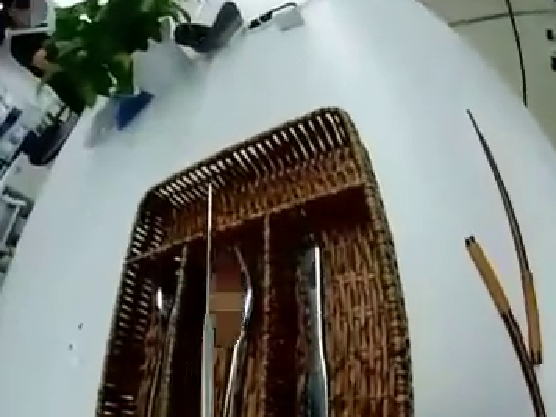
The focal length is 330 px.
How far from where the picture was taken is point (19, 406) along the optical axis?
0.366m

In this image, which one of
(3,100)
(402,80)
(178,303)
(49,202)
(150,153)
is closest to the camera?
(178,303)

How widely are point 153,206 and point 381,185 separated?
10.12 inches

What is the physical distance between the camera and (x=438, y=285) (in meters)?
0.218

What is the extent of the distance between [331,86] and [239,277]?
0.894ft

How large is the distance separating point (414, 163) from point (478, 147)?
0.067m

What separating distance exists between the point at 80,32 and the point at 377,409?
745 mm

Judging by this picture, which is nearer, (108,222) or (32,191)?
(108,222)

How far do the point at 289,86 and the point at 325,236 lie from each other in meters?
0.265

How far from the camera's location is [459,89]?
30.4 centimetres

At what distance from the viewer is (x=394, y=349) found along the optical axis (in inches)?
6.25

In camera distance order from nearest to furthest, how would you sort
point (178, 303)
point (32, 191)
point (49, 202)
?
1. point (178, 303)
2. point (49, 202)
3. point (32, 191)

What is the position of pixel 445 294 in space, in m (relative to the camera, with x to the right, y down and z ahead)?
(0.124, 0.055, 0.211)

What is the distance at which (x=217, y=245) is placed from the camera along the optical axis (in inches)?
11.49

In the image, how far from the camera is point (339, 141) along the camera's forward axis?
1.044 feet

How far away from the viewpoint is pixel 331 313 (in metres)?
0.237

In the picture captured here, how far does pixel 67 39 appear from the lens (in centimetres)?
51.7

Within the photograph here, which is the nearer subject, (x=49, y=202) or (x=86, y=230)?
(x=86, y=230)

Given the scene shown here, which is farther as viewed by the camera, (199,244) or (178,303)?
(199,244)

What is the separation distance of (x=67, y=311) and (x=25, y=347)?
0.172m

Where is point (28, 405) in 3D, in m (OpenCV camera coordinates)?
(-0.403, 0.316, 0.355)

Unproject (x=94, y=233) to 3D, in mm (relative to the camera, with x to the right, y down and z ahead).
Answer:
(-319, 36, 514)

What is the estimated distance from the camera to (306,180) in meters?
0.324
